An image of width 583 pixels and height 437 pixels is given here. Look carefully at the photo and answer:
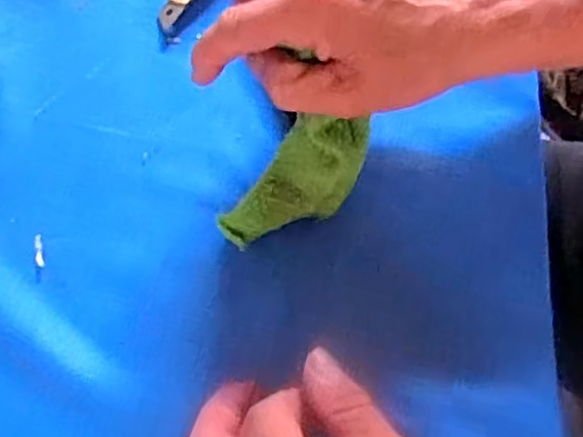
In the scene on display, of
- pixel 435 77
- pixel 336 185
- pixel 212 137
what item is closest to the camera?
pixel 435 77

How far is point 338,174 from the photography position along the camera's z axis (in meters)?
0.332

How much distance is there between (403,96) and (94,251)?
173mm

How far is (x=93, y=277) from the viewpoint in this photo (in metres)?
0.347

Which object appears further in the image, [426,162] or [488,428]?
[426,162]

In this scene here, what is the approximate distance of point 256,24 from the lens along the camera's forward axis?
11.42 inches

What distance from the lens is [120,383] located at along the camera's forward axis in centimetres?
32.8

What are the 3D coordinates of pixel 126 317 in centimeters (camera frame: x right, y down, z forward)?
(-7.9, 4.6, 33.9)

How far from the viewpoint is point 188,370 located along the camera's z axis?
327mm

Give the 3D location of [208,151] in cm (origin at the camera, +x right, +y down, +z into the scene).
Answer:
(-4.4, -3.7, 36.5)

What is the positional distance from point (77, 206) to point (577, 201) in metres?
0.328

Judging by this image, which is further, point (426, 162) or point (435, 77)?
point (426, 162)

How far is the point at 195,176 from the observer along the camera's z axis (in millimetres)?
362

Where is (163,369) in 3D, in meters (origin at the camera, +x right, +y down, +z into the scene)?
(-0.059, 0.069, 0.329)

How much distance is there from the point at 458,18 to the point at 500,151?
8.6cm

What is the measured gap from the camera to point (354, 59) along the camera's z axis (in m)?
0.289

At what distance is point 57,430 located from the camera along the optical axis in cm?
32.5

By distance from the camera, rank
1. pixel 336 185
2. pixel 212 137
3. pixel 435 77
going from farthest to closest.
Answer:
pixel 212 137 → pixel 336 185 → pixel 435 77

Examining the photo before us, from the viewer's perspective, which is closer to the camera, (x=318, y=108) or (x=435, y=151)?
(x=318, y=108)

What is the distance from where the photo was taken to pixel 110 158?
0.369 meters

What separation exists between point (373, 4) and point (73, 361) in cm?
21.5

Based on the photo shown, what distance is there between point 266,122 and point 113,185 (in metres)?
0.087

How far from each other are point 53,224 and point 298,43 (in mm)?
161
